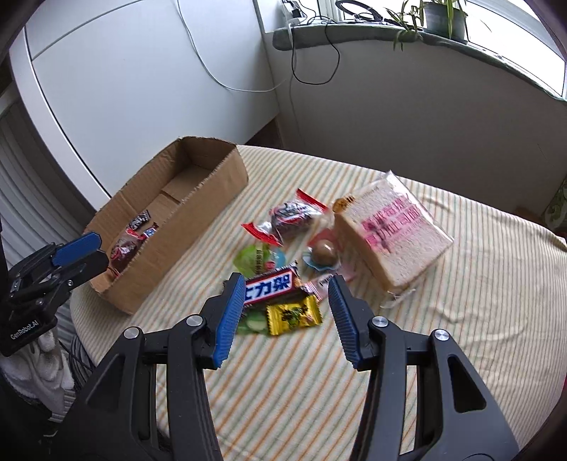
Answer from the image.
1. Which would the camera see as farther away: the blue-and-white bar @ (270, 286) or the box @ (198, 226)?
the box
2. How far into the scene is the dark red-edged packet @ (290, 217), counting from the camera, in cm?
around 22.6cm
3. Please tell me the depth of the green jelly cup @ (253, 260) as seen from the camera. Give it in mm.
around 210mm
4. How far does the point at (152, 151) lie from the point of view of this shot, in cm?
around 39.0cm
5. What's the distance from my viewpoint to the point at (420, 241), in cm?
around 17.1cm
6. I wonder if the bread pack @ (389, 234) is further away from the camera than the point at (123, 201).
no
